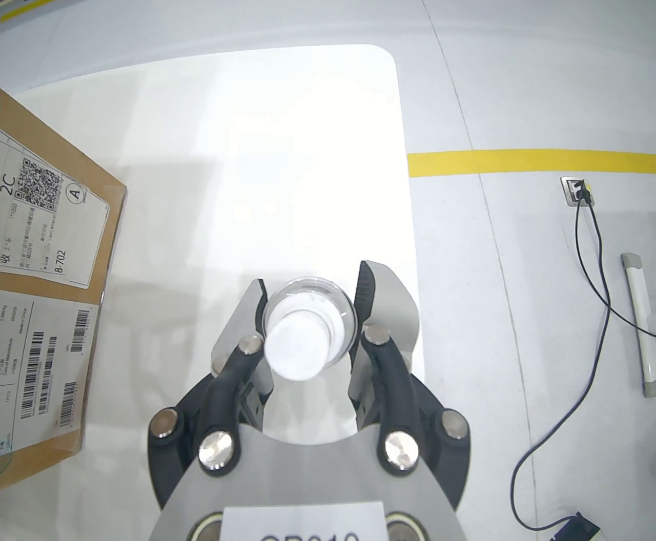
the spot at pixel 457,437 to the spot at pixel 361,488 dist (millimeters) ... 31
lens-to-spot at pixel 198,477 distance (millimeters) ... 59
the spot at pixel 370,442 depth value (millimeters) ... 64
